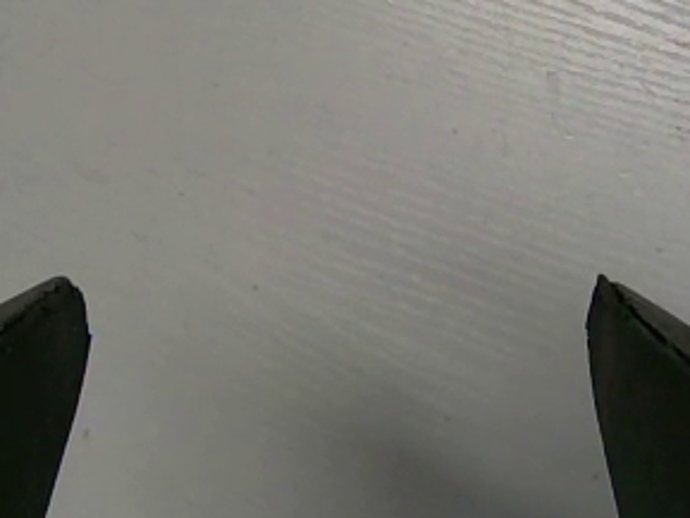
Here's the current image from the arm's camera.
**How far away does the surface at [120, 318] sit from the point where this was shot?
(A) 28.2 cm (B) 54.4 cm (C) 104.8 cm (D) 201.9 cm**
(A) 28.2 cm

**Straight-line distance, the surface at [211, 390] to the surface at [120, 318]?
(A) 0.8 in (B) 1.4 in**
(B) 1.4 in

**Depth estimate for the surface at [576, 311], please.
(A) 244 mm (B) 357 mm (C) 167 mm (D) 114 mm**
(A) 244 mm

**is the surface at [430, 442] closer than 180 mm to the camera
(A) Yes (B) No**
(B) No

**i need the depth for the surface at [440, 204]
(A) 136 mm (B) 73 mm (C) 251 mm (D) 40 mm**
(C) 251 mm

